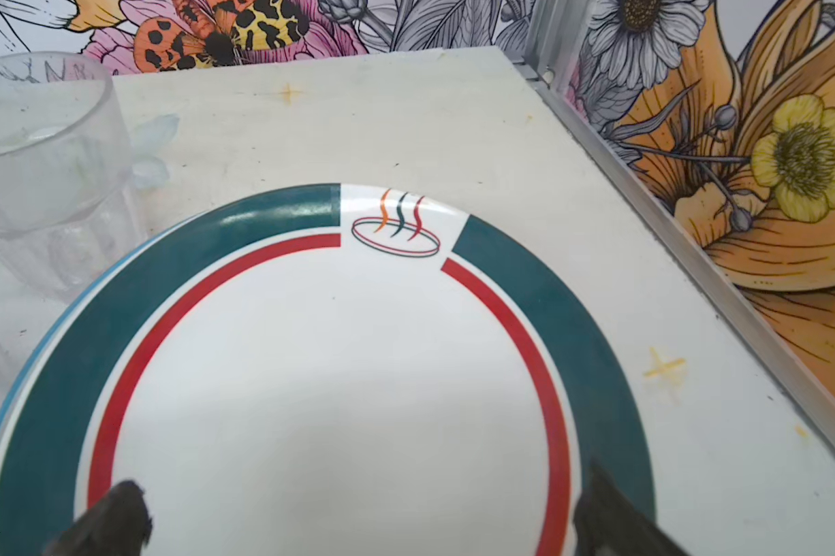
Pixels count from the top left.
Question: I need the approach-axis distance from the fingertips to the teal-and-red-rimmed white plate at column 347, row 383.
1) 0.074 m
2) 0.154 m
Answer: 1)

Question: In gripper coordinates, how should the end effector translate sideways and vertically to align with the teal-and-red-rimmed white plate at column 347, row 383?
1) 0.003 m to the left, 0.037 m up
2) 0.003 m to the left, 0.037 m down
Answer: 2)

